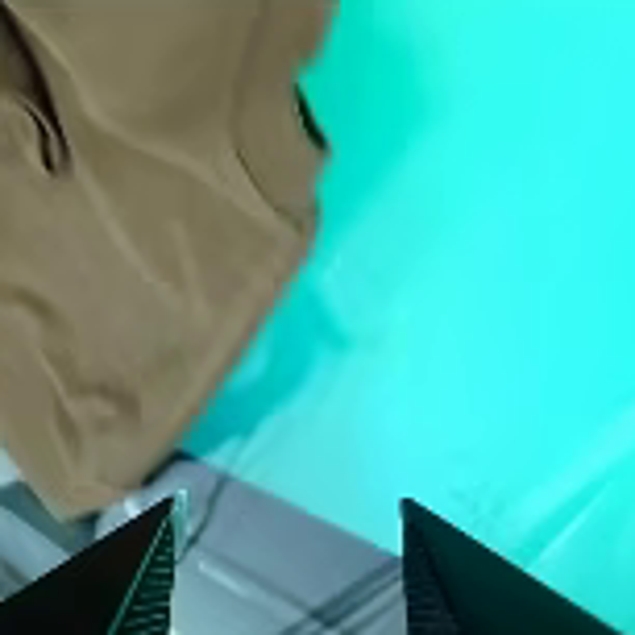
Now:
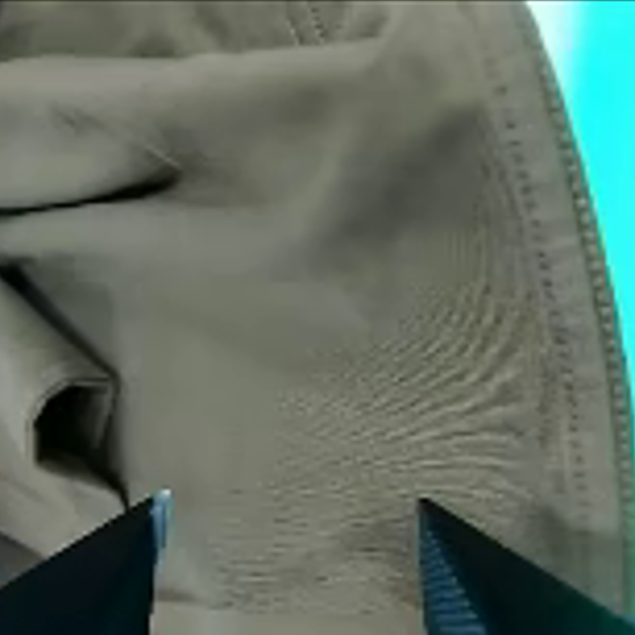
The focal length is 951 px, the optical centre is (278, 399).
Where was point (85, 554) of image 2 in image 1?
on the gripper
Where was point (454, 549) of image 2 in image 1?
on the gripper
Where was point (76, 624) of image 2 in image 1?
on the gripper
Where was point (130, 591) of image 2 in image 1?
on the gripper
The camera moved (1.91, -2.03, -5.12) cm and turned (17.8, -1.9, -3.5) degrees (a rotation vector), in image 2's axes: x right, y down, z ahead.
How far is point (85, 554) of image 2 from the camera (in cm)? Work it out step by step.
Same point in image 1: it moves with the camera, so can't triangulate
Estimated depth ~ 14.3 cm
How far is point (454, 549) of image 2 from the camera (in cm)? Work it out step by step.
Same point in image 1: it moves with the camera, so can't triangulate
Estimated depth ~ 14.9 cm
